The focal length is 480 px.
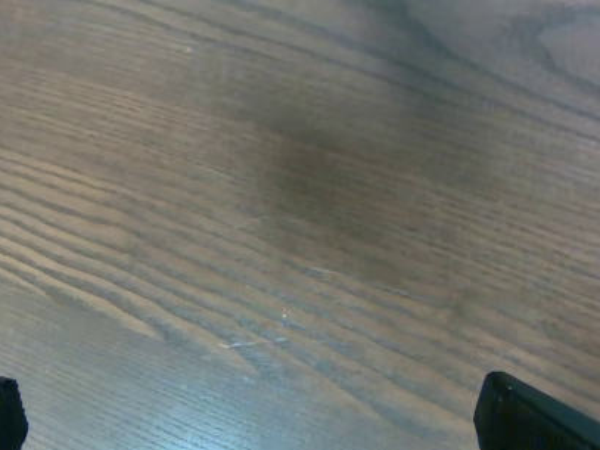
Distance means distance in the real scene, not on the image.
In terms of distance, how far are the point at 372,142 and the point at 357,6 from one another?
0.095 metres

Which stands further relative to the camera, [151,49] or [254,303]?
[151,49]

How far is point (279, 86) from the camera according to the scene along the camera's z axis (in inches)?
12.17

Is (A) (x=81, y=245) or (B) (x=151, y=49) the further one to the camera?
(B) (x=151, y=49)

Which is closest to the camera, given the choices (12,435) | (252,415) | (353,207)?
(12,435)

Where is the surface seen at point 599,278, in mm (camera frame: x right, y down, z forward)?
(165, 30, 287)

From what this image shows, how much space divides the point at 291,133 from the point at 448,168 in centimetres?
9.7

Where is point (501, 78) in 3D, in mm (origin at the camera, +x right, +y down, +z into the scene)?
(122, -90, 312)

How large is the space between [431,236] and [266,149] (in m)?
0.111

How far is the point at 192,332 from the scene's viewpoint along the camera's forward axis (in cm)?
27.5

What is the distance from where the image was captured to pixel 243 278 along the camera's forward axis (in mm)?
283

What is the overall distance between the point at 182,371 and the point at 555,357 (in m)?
0.206

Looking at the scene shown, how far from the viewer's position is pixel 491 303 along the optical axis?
0.283 metres

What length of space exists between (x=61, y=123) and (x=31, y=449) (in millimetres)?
204

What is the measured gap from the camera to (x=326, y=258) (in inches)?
11.26

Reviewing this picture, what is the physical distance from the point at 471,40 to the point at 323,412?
0.244m

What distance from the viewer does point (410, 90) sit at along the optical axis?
12.20 inches

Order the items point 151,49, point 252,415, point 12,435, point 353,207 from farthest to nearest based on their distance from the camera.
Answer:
point 151,49 → point 353,207 → point 252,415 → point 12,435

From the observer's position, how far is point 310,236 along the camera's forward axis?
0.289 metres

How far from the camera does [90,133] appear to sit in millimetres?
301

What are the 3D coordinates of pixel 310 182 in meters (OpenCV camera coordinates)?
(0.005, -0.026, 0.296)

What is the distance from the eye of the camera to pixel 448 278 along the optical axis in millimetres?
285
